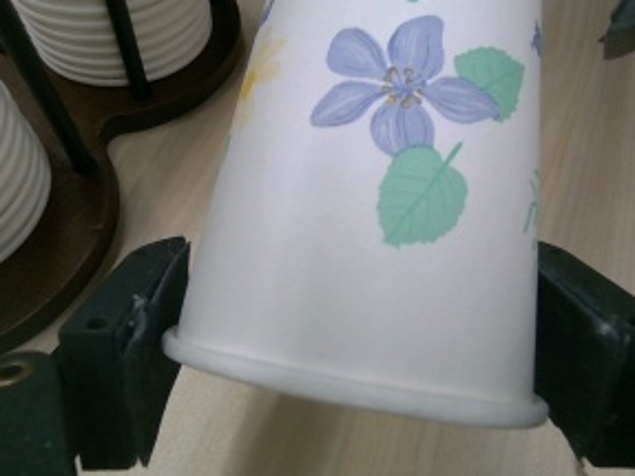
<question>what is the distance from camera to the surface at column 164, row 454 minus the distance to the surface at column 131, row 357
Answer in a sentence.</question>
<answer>The depth offset of the surface at column 164, row 454 relative to the surface at column 131, row 357 is 66 millimeters.</answer>
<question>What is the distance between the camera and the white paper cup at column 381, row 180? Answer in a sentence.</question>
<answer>The distance between the camera and the white paper cup at column 381, row 180 comes out to 61 millimeters.</answer>
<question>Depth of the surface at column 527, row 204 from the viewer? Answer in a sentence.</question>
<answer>The scene depth at the surface at column 527, row 204 is 68 millimeters.</answer>
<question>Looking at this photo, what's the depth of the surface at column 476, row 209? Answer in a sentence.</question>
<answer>Relative to the camera, the surface at column 476, row 209 sits at a depth of 62 millimeters.</answer>
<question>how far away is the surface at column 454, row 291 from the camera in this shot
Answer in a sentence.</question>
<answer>From where the picture was taken, the surface at column 454, row 291 is about 60 millimeters away.</answer>
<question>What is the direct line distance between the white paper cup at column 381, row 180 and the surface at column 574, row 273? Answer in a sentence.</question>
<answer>The vector from the white paper cup at column 381, row 180 to the surface at column 574, row 273 has a length of 41 millimeters.</answer>
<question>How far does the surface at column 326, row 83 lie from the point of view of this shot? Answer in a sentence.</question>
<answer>The surface at column 326, row 83 is at a depth of 65 millimeters.</answer>
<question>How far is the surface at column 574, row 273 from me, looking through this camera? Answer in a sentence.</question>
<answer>As far as I can tell, the surface at column 574, row 273 is 80 millimeters from the camera.</answer>
